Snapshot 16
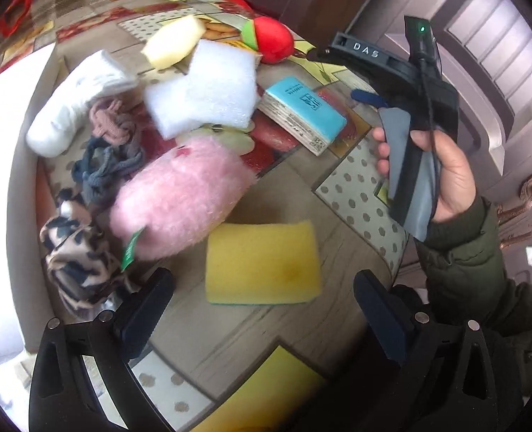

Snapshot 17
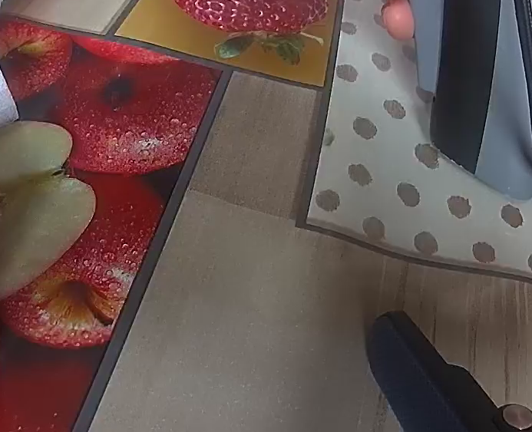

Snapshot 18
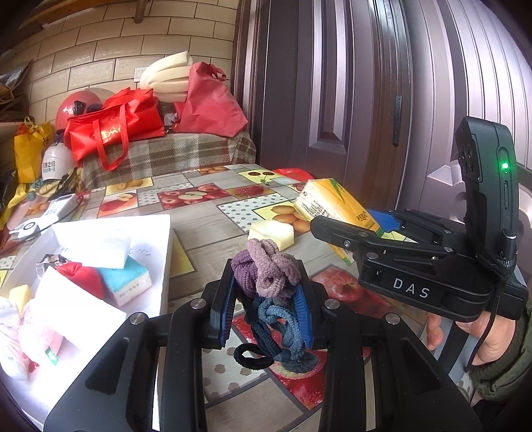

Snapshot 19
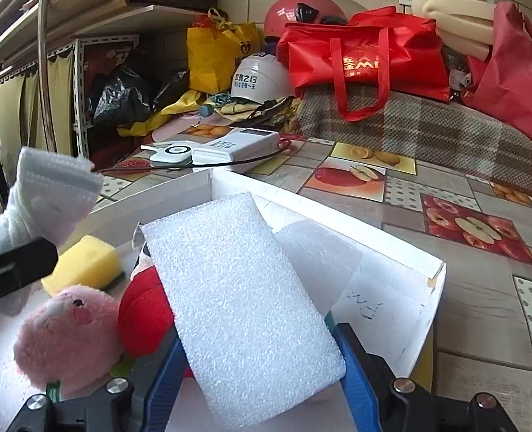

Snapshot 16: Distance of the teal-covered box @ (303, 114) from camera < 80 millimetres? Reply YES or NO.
NO
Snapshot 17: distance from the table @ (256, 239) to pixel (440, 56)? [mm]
78 millimetres
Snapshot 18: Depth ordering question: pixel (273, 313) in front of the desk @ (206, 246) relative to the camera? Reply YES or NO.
YES
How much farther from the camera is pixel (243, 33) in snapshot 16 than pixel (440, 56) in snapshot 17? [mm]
49 millimetres
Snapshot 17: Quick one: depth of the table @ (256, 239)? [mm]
130 millimetres
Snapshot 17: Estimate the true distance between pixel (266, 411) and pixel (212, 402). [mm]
13 millimetres
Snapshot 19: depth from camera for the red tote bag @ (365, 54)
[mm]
555 millimetres
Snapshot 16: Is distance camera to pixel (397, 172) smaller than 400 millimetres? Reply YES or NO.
YES
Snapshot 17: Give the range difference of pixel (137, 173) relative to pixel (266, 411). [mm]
27 millimetres
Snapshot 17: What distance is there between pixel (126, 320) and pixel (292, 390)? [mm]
44 millimetres
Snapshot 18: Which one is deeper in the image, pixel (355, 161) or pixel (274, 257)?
pixel (355, 161)
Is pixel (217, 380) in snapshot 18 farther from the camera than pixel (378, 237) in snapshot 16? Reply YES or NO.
NO
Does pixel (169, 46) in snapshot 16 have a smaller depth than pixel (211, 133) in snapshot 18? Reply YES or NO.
YES
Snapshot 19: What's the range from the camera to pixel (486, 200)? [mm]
382 millimetres
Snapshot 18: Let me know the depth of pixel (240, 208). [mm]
414 millimetres
